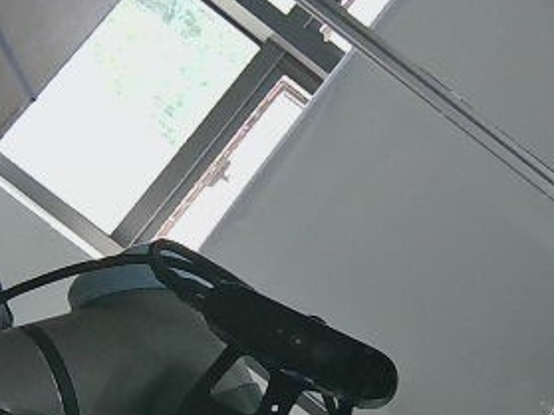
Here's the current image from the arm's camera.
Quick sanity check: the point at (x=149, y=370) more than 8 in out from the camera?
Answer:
yes
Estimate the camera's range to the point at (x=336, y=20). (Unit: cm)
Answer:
around 140.6 cm
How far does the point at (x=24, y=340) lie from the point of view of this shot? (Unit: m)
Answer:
around 0.462 m
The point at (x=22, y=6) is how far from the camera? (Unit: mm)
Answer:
around 1106 mm
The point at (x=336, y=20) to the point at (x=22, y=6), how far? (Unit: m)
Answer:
around 0.493 m
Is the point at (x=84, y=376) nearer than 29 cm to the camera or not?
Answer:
no
